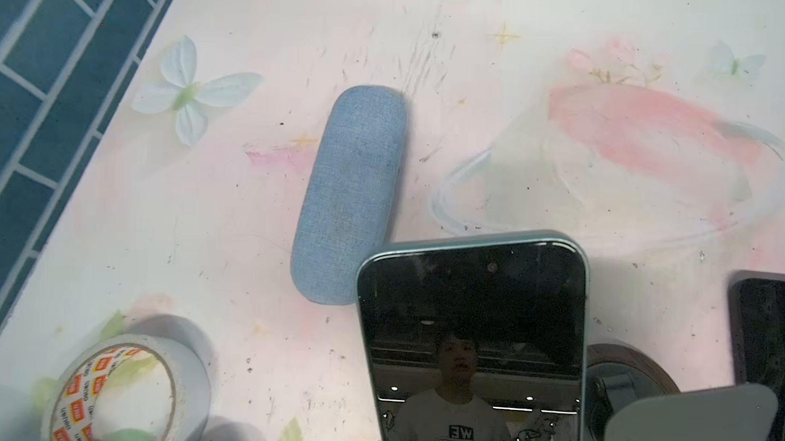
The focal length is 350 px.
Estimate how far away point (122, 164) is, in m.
0.307
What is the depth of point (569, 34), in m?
0.317
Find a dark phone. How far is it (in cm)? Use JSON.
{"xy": [470, 310], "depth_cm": 10.9}
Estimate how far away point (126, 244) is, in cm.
28.5
